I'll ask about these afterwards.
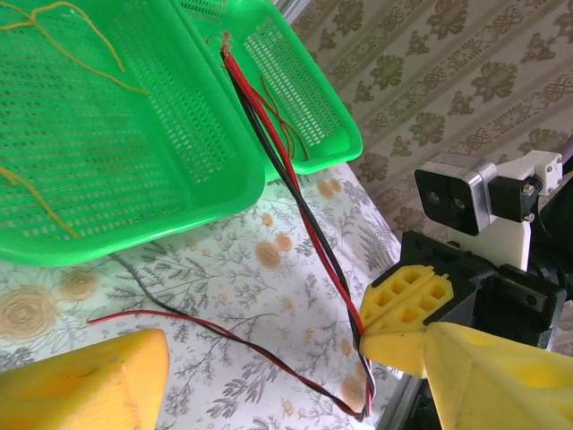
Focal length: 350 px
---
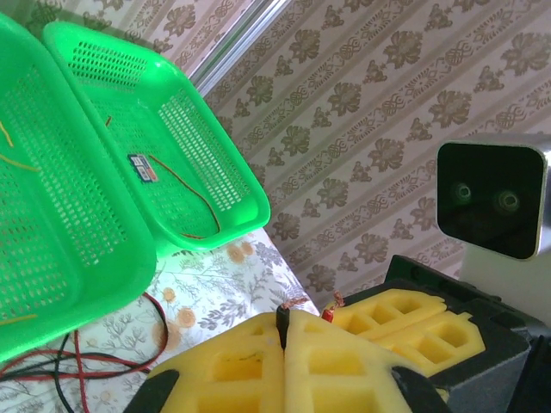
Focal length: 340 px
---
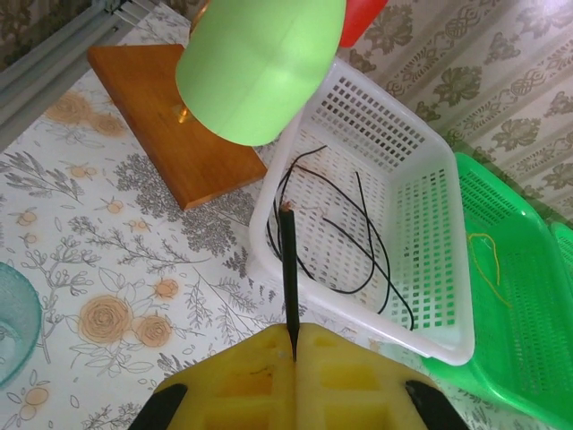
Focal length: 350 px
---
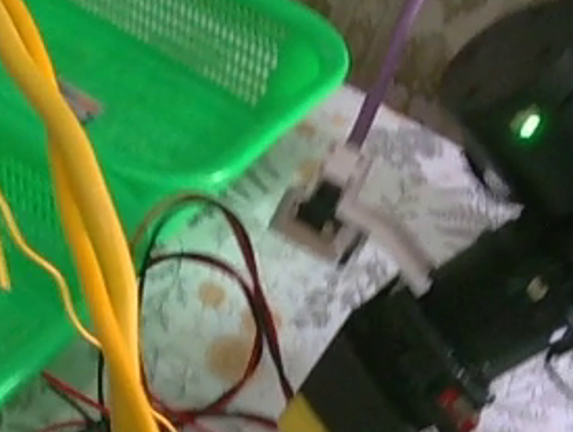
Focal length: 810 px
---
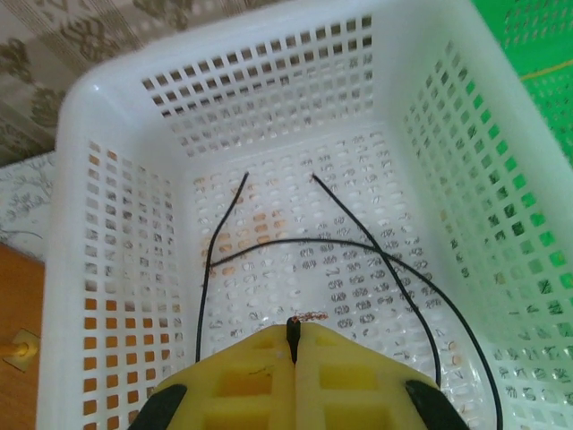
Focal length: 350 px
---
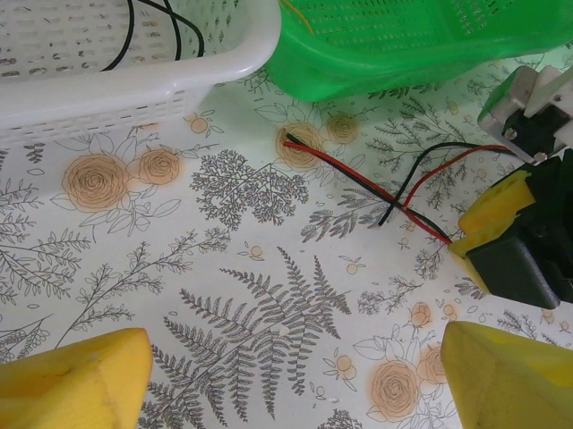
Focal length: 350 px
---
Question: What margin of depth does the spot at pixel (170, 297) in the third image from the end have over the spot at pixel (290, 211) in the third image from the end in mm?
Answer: About 175 millimeters further away.

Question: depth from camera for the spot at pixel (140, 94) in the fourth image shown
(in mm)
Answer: Depth: 691 millimeters.

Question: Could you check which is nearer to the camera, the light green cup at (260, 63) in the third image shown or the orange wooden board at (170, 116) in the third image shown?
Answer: Going with the light green cup.

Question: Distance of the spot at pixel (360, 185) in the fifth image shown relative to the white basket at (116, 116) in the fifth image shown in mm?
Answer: Straight line: 187 millimeters.

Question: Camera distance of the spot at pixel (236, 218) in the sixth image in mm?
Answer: Depth: 249 millimeters.

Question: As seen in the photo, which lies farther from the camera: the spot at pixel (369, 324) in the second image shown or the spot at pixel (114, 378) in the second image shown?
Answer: The farther one is the spot at pixel (114, 378) in the second image shown.

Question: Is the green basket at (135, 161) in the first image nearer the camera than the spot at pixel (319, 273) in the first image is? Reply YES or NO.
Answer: YES.

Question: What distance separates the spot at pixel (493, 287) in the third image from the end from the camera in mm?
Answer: Depth: 346 millimeters.

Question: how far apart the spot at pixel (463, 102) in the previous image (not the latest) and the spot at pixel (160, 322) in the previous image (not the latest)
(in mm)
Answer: Roughly 238 millimeters in a straight line.

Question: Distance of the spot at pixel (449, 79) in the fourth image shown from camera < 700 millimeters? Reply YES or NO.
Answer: YES.

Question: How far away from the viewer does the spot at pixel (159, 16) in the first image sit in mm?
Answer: Maybe 406 millimeters.

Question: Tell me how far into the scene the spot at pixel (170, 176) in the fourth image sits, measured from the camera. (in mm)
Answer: Close to 484 millimeters.

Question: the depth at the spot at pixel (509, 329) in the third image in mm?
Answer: 561 millimeters from the camera.

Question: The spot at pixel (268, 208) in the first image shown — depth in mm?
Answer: Looks like 499 millimeters.

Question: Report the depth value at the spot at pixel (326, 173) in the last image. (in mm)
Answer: The depth is 275 millimeters.

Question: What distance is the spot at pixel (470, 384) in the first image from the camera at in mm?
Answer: Maybe 70 millimeters.

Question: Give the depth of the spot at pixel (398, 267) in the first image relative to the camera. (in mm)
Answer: The depth is 229 millimeters.

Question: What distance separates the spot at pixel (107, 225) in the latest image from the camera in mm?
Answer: Somewhere near 225 millimeters.

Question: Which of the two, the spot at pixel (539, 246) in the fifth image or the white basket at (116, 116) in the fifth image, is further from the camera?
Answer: The white basket at (116, 116) in the fifth image, it's more distant.

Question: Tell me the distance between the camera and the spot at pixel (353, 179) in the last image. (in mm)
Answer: The camera is 277 millimeters from the spot at pixel (353, 179) in the last image.

